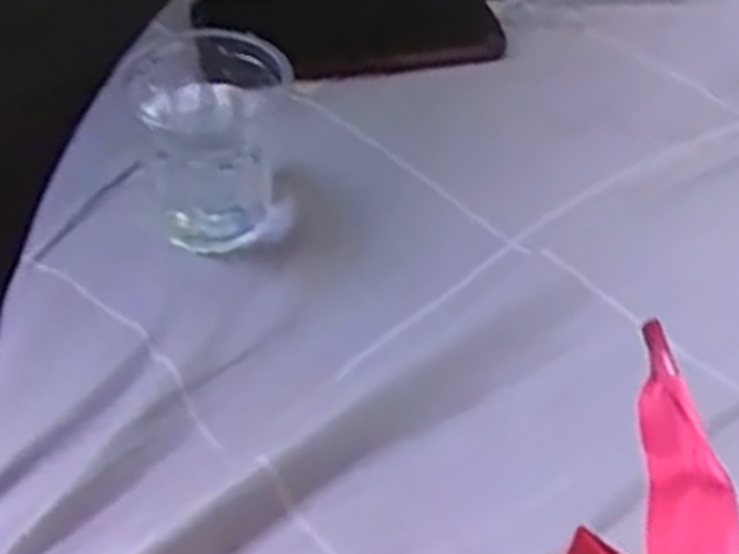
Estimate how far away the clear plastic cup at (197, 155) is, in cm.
46.9
